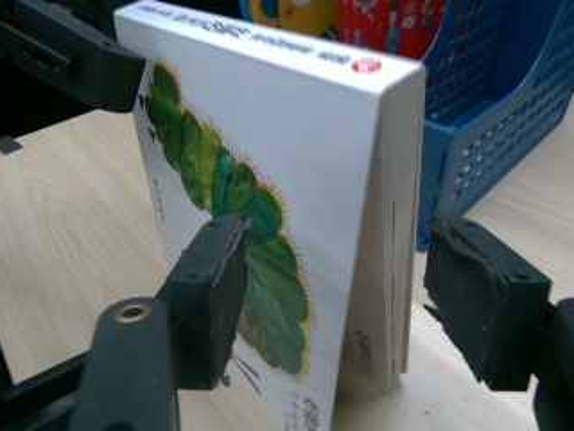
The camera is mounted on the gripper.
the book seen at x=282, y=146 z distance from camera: 121 mm.
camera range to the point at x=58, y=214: 356 mm.
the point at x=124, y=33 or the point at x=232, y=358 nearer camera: The point at x=124, y=33.
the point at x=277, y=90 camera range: 113 mm.
